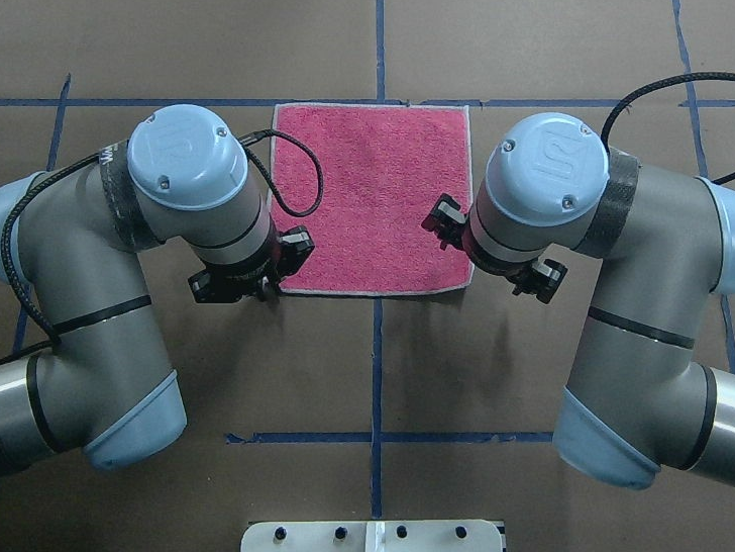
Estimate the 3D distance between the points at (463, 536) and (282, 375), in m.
0.251
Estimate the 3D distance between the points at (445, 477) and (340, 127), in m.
0.423
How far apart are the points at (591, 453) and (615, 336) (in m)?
0.080
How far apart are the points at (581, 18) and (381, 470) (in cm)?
61.9
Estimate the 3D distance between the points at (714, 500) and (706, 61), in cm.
53.4
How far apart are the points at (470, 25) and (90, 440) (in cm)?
66.8
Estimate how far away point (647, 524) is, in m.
0.730
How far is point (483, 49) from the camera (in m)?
0.929
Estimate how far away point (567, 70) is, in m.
0.919
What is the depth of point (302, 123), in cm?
88.4
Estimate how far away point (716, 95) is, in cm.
90.1
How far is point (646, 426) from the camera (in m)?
0.474
